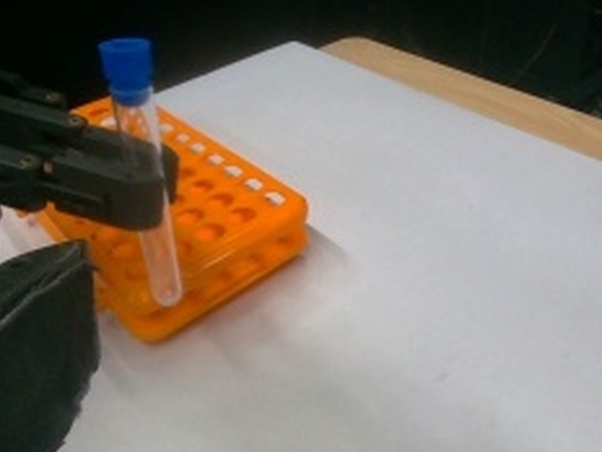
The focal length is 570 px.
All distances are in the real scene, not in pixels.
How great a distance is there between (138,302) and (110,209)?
0.092m

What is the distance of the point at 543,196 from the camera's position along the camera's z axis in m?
0.402

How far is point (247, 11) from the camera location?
1303 millimetres

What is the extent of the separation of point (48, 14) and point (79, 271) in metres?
1.050

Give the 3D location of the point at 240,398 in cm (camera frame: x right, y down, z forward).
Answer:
(-3.1, 9.0, 29.3)

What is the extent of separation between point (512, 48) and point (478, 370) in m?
1.434

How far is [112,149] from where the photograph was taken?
9.02 inches

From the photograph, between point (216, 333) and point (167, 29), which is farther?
point (167, 29)

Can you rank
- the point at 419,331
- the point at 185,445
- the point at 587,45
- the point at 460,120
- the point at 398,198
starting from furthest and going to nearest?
the point at 587,45, the point at 460,120, the point at 398,198, the point at 419,331, the point at 185,445

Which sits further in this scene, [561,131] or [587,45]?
[587,45]

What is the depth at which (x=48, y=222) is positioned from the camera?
36.4 centimetres

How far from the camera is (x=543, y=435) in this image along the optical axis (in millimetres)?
260

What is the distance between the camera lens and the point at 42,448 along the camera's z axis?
7.4 cm

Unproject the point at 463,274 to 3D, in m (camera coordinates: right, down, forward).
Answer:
(0.101, 0.030, 0.348)

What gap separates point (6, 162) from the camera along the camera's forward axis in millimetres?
196

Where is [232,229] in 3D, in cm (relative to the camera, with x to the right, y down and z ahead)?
(-4.0, 0.2, 32.9)

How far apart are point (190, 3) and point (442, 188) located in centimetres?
93.7

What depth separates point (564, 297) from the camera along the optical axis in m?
0.325

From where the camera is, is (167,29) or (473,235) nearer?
(473,235)

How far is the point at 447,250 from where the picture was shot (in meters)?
0.367

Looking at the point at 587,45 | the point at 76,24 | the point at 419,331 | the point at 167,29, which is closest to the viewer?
the point at 419,331

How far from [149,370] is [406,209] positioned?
206 millimetres

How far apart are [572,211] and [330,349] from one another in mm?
202
